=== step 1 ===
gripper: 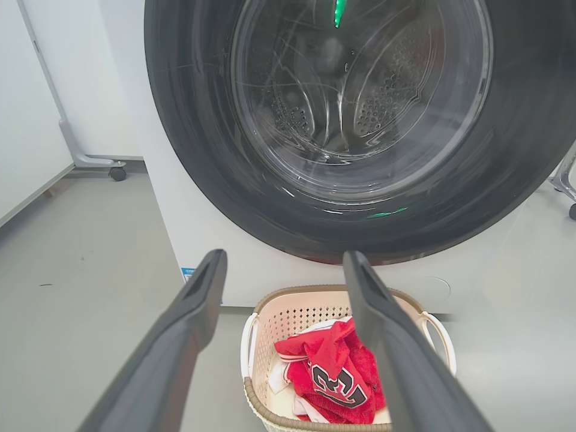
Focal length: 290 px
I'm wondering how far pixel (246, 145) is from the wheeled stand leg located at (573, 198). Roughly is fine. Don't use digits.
Forty-five inches

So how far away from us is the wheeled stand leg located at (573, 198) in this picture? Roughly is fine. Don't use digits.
Thirty-seven inches

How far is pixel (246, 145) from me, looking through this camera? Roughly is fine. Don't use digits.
Sixteen inches

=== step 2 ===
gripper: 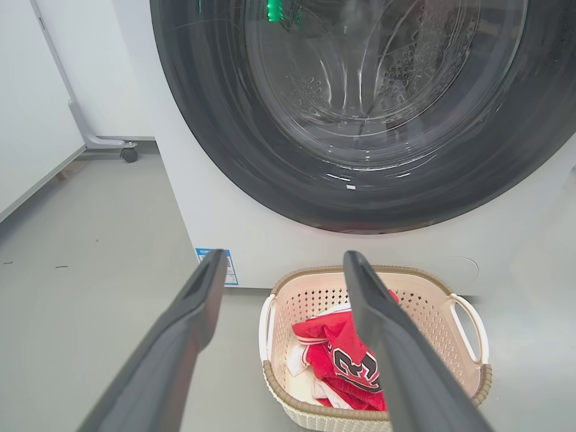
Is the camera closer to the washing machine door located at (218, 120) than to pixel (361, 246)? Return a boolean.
True

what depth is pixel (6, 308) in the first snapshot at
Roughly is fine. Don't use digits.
Twenty-five inches

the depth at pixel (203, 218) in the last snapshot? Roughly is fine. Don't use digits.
Nineteen inches

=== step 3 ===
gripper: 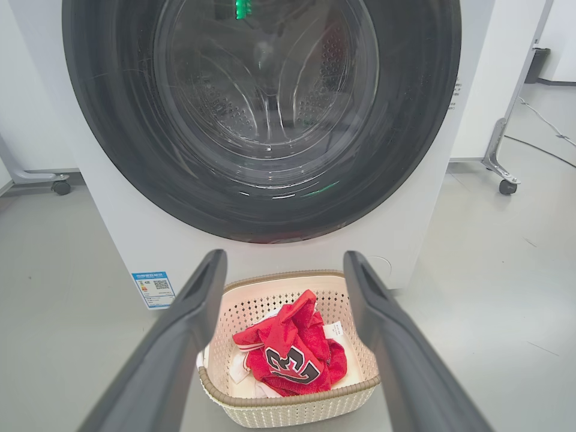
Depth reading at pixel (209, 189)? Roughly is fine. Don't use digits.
Seventeen inches

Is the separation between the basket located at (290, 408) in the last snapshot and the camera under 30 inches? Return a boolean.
True

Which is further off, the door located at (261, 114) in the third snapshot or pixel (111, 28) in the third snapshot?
The door located at (261, 114) in the third snapshot

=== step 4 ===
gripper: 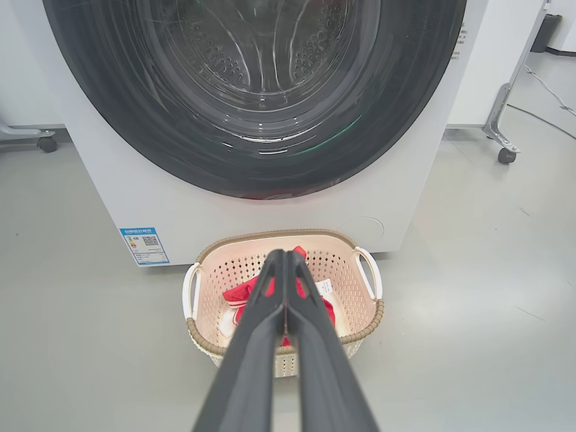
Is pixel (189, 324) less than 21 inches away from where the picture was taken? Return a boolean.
True

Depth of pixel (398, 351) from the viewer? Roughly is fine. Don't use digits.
Twenty inches

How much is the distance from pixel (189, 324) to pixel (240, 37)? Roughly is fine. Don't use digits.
Fifteen inches

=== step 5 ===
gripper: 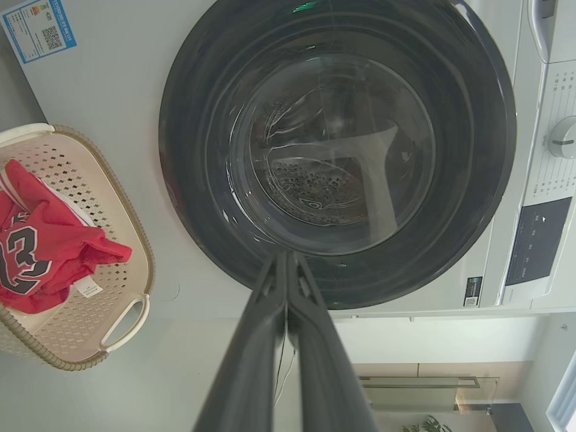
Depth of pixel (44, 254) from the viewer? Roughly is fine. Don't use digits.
Twelve inches

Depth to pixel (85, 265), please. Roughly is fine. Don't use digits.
Fourteen inches

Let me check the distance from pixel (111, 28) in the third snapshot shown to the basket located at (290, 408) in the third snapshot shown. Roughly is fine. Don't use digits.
Twenty inches

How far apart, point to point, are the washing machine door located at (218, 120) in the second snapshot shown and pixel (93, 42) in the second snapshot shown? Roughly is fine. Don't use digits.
Thirty-three inches

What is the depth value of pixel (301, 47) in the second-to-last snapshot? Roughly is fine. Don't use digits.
Sixteen inches

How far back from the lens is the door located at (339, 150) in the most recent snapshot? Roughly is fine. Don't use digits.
Eighteen inches

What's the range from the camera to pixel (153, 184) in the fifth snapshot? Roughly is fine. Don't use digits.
Eighteen inches

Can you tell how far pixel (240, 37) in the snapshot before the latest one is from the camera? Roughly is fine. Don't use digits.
Sixteen inches

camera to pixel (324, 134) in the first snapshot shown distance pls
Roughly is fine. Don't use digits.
Seventeen inches

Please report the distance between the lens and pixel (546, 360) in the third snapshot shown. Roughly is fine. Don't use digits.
Twenty-one inches

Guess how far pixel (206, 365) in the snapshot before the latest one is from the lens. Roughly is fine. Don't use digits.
Nineteen inches

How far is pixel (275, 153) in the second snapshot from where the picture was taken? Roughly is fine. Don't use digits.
Fifteen inches

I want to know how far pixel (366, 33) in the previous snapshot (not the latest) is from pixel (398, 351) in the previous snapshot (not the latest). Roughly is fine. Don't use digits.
Twenty inches

